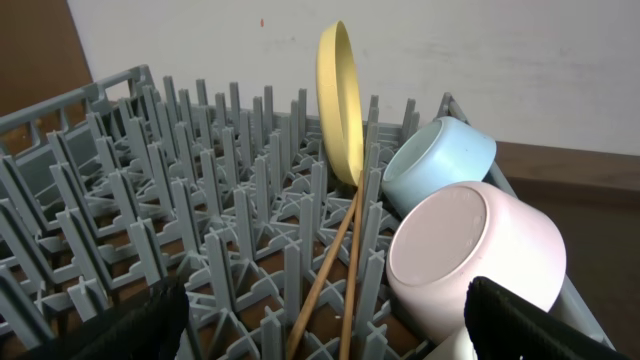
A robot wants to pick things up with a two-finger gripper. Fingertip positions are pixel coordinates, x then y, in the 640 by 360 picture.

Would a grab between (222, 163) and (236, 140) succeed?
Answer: Yes

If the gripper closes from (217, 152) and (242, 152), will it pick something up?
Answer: Yes

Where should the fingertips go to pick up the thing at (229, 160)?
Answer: [[219, 163], [240, 140]]

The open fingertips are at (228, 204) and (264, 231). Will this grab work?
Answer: Yes

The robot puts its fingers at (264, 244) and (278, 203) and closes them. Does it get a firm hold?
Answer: No

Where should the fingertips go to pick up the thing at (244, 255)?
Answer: [[223, 231], [264, 207]]

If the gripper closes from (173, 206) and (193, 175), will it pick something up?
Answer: No

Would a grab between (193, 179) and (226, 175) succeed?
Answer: Yes

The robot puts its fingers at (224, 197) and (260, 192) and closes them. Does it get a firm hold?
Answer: No

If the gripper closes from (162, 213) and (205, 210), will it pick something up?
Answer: Yes

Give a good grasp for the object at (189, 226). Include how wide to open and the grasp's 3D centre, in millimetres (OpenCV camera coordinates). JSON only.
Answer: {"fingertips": [[159, 213], [208, 207]], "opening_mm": 39, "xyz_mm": [-117, 26, 274]}

